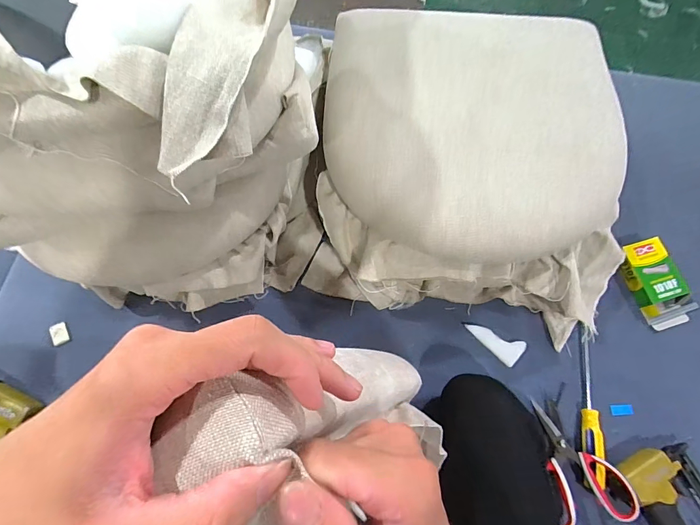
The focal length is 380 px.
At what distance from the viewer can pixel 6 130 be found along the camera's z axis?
0.31 meters

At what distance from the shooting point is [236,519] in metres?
0.13

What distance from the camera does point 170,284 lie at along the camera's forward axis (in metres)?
0.55

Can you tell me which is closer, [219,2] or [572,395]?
[219,2]

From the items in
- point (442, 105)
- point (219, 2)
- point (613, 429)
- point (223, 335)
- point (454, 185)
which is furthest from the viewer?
point (613, 429)

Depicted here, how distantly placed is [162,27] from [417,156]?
0.32 metres

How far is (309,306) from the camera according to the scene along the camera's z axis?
68.1 cm

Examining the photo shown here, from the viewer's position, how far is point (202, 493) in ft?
0.42

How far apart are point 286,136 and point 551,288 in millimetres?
428

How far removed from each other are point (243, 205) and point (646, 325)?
0.72 meters

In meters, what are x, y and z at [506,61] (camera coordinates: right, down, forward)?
(0.243, -0.312, 0.583)

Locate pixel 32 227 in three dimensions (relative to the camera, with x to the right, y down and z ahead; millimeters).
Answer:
(-379, -42, 455)

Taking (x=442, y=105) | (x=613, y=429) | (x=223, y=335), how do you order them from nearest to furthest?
(x=223, y=335) < (x=442, y=105) < (x=613, y=429)

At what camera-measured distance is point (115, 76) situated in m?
0.28

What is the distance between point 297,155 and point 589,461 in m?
0.61

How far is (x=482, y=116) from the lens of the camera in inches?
21.07

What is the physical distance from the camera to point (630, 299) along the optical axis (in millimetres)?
669

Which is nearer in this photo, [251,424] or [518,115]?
[251,424]

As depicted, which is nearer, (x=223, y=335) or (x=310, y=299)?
(x=223, y=335)

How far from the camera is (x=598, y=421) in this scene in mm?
587

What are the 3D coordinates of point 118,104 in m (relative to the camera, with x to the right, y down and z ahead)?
(-0.195, -0.133, 0.319)

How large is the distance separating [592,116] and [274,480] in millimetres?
623

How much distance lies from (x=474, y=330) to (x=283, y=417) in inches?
22.40
